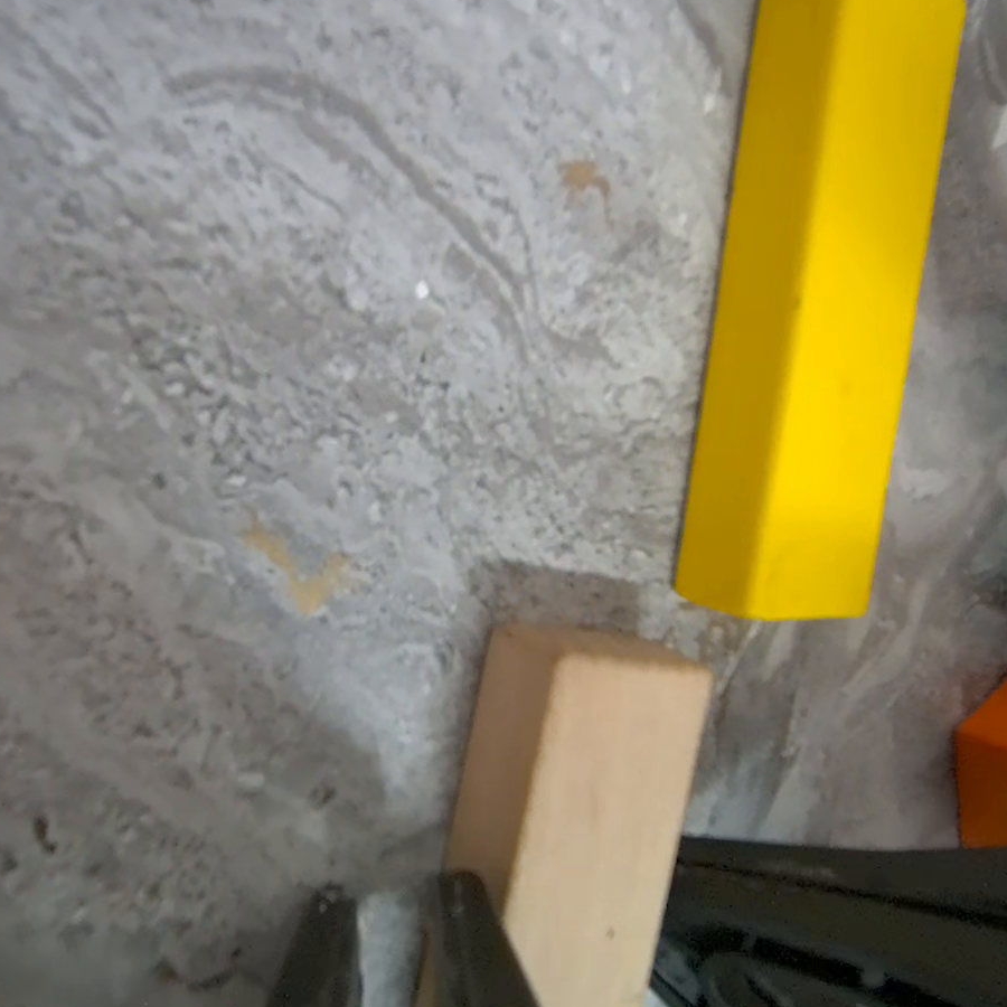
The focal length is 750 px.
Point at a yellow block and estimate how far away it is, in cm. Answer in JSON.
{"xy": [860, 16], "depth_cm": 10.1}
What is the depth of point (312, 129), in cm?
8.2
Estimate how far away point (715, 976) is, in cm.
10.6
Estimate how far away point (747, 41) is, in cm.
11.2
